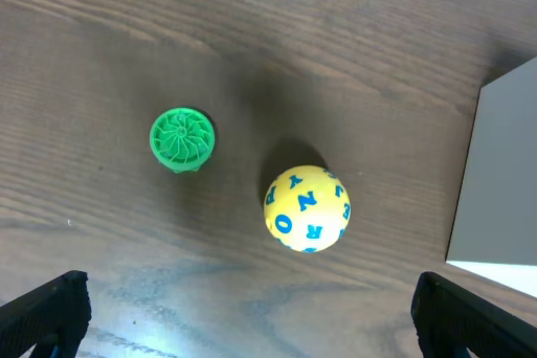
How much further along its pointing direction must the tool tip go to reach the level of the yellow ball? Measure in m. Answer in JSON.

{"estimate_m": 0.130}

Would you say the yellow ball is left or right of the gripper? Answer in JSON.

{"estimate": "right"}

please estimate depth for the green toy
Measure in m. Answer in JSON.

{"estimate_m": 0.272}

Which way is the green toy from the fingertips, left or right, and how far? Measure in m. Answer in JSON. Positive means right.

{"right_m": -0.051}

